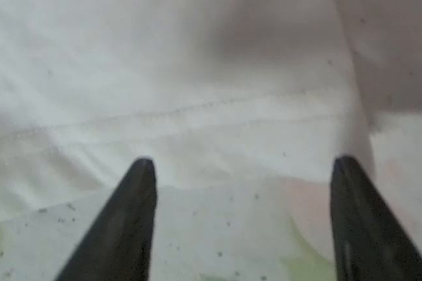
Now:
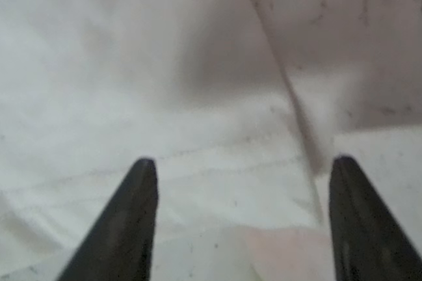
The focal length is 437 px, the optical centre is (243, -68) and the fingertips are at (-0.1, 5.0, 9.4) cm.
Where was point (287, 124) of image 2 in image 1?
[345, 78]
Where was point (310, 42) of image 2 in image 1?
out of view
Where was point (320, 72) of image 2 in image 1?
[384, 27]
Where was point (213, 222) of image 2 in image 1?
[259, 171]
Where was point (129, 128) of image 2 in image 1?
[179, 73]
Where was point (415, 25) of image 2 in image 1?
out of view
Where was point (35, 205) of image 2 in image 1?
[78, 143]
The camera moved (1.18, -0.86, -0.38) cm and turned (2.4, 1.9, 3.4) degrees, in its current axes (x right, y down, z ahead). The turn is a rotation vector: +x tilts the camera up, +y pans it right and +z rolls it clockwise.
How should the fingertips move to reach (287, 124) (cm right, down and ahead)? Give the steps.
Match in image 1: (345, 78)
Lens distortion: small
Corrected for the turn = (345, 78) rotated by (-2.4, -1.9, -3.4) degrees = (340, 91)
Shift in x = 340 − 287 = 53 px
Pixels from centre = 340 − 243 = 97 px
Depth = (focal length × move right − pixels from centre × move ahead) ÷ shift = (437 × 1.18 − 97 × (-0.38)) ÷ 53 = (515.66 − (-36.86)) ÷ 53 = 552.52 ÷ 53 = 10.4 cm
Right of the camera ≈ 1.1 cm
Down from the camera ≈ 4.3 cm
From the fingertips = (right, down, depth) − fingertips = (1.1, 4.3, 10.4) − (-0.1, 5.0, 9.4) = (1.2, -0.7, 1.0) cm
Would the fingertips close on that exact spot? maybe
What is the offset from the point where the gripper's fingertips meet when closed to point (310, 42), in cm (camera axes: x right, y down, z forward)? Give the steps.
Match in image 1: out of view, so can't triangulate
Depth by eye ≈ 10.1 cm
Right of the camera ≈ 1.5 cm
Down from the camera ≈ 2.4 cm
From the fingertips = (right, down, depth) − fingertips = (1.5, 2.4, 10.1) − (-0.1, 5.0, 9.4) = (1.6, -2.6, 0.7) cm
Would the fingertips close on that exact spot? no
